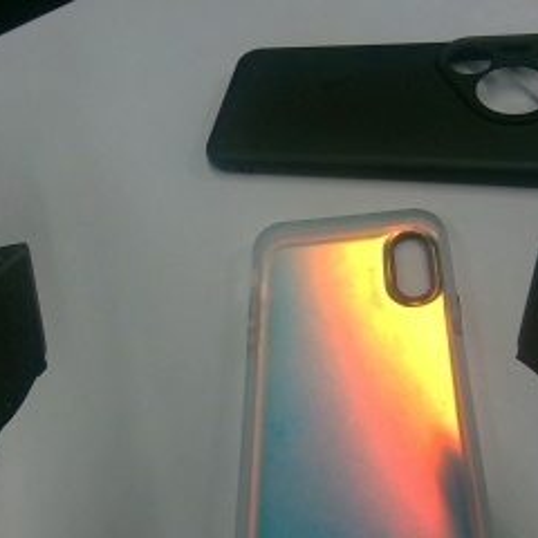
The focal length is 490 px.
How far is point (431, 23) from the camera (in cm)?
25.0
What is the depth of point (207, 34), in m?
0.29
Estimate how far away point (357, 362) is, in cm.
17.4
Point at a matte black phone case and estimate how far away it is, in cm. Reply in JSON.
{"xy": [366, 110], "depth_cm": 21.8}
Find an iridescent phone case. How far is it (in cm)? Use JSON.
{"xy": [359, 469], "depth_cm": 15.6}
